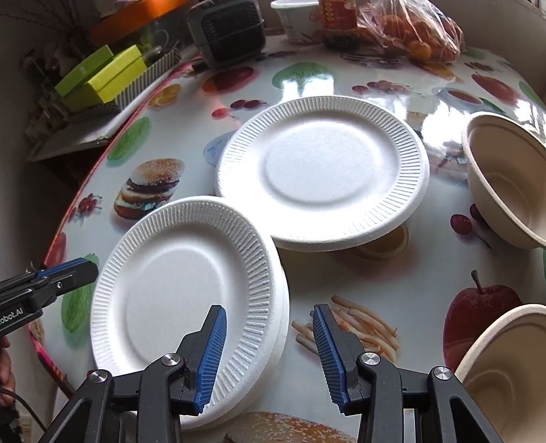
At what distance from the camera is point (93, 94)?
0.387 metres

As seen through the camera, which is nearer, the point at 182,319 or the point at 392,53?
the point at 182,319

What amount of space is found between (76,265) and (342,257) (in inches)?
7.89

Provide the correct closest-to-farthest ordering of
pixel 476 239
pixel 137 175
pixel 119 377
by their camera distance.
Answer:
pixel 119 377, pixel 476 239, pixel 137 175

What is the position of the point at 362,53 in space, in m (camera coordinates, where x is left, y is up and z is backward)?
(-0.144, 0.276, -0.320)

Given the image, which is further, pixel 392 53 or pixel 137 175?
pixel 392 53

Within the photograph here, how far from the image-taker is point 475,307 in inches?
4.74

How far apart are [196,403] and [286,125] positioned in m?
0.233

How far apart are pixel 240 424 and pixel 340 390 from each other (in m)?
0.099

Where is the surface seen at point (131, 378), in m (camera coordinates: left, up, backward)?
(0.047, -0.051, -0.061)

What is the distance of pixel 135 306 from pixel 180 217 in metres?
0.085

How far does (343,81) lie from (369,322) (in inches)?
11.08

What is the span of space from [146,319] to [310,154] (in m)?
0.193

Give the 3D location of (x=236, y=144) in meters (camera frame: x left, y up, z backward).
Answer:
(0.034, 0.073, -0.225)

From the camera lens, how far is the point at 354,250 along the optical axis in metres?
0.163

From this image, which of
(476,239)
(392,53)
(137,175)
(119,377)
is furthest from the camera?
(392,53)

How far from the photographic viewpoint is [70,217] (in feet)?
0.898

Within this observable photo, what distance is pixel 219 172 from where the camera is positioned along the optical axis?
0.679 feet

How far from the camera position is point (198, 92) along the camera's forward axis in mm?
343

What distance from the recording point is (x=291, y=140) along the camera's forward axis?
22.3cm

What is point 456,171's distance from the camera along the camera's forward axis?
176 mm

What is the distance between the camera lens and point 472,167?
11.9 centimetres

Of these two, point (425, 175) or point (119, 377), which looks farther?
point (425, 175)
